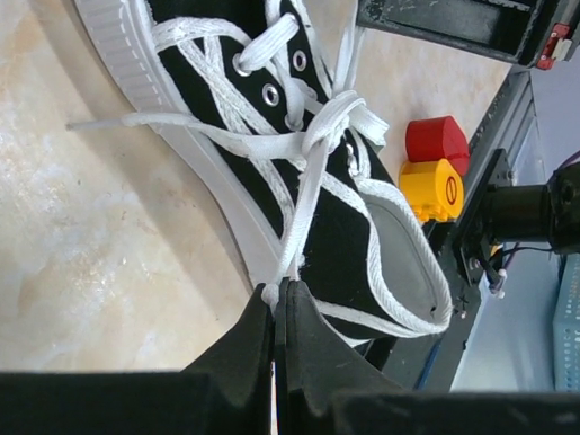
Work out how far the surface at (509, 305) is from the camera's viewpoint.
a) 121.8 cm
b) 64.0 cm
b
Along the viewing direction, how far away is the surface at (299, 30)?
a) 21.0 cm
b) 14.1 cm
a
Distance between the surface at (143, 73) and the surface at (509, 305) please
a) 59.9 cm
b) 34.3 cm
a
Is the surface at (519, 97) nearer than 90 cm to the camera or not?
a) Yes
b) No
a
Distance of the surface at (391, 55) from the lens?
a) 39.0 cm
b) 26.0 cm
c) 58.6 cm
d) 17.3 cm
a
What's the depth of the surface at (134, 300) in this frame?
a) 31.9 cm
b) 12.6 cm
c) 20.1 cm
c
